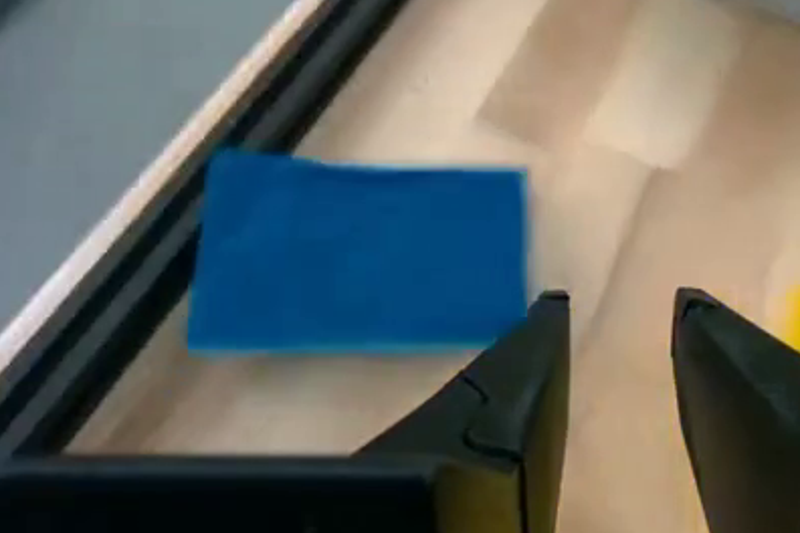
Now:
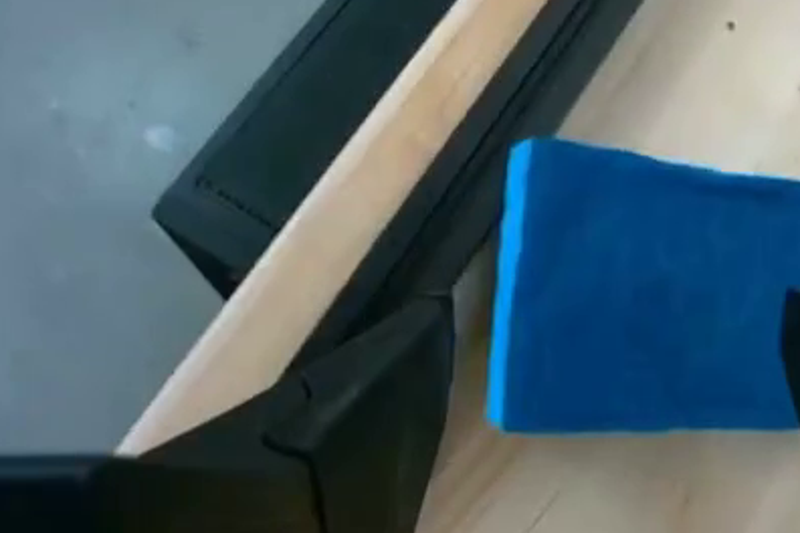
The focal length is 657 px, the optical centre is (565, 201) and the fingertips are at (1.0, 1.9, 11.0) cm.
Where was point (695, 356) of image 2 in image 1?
[353, 297]
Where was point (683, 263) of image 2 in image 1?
[344, 234]
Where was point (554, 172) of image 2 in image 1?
[241, 176]
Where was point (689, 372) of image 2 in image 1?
[346, 309]
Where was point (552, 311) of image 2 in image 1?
[239, 269]
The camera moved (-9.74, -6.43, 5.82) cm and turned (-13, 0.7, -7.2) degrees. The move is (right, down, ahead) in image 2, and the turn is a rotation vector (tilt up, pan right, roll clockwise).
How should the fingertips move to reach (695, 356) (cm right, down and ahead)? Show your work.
In image 1: (353, 297)
Lens distortion: small
With the camera's turn undone = (353, 297) rotated by (13, -0.7, 7.2) degrees = (344, 120)
Shift in x = 344 - 695 = -351 px
Pixels from centre = 344 - 565 = -221 px
Depth = (focal length × move right - pixels from centre × move ahead) / shift = (657 × (-9.74) - (-221) × 5.82) / (-351) = (-6399.18 - (-1286.22)) / (-351) = -5112.96 / (-351) = 14.6 cm
Right of the camera = (x - centre x) × depth / focal length = (695 - 565) × 14.6 / 657 = 2.9 cm
Down from the camera = (y - centre y) × depth / focal length = (356 - 201) × 14.6 / 657 = 3.4 cm
From the fingertips = (right, down, depth) - fingertips = (2.9, 3.4, 14.6) - (1.0, 1.9, 11.0) = (1.9, 1.5, 3.6) cm
If I closed now, would that point be between the fingertips? no
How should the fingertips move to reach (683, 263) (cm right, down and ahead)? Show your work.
In image 1: (344, 234)
Lens distortion: small
With the camera's turn undone = (344, 234) rotated by (13, -0.7, 7.2) degrees = (338, 54)
Shift in x = 338 - 683 = -345 px
Pixels from centre = 338 - 565 = -227 px
Depth = (focal length × move right - pixels from centre × move ahead) / shift = (657 × (-9.74) - (-227) × 5.82) / (-345) = (-6399.18 - (-1321.14)) / (-345) = -5078.04 / (-345) = 14.7 cm
Right of the camera = (x - centre x) × depth / focal length = (683 - 565) × 14.7 / 657 = 2.6 cm
Down from the camera = (y - centre y) × depth / focal length = (263 - 201) × 14.7 / 657 = 1.4 cm
From the fingertips = (right, down, depth) - fingertips = (2.6, 1.4, 14.7) - (1.0, 1.9, 11.0) = (1.6, -0.5, 3.7) cm
If I closed now, would that point be between the fingertips? no
